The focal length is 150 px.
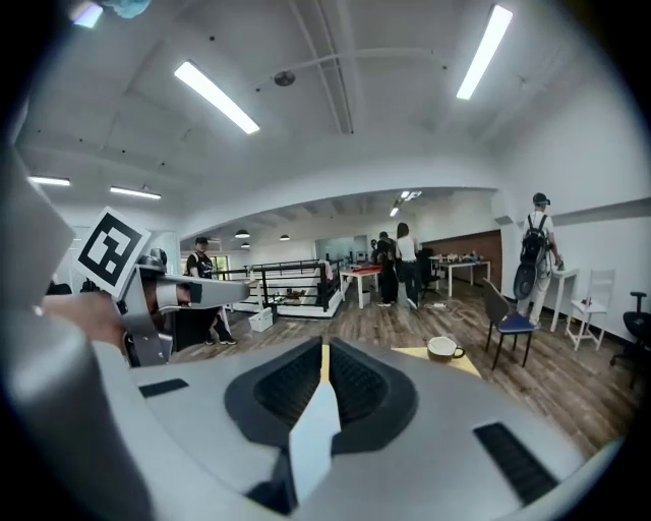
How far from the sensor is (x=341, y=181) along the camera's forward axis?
8.483ft

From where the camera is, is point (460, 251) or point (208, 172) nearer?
point (208, 172)

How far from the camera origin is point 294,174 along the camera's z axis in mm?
2794

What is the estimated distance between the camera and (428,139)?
2.140m

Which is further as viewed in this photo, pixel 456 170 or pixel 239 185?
pixel 239 185

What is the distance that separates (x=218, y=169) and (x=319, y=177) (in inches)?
115.34

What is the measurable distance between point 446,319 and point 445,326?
26.7cm

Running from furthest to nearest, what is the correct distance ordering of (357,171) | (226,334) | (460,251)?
(460,251) > (357,171) > (226,334)

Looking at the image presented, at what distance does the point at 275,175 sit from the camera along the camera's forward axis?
9.490 ft

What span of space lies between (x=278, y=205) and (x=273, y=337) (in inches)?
95.53

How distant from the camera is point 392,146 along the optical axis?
7.617 ft

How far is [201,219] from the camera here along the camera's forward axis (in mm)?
3523

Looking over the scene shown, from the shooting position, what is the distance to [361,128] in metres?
2.412

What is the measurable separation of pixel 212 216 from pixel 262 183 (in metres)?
1.760

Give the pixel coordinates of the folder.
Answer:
(310,433)

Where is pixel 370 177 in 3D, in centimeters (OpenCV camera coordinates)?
(77.4, -147.5, 245.4)

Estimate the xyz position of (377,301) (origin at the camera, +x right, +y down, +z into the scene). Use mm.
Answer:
(1199, 951, 3441)

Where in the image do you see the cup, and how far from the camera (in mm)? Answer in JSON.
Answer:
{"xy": [445, 348], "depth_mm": 418}

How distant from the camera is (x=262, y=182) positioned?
2.971m
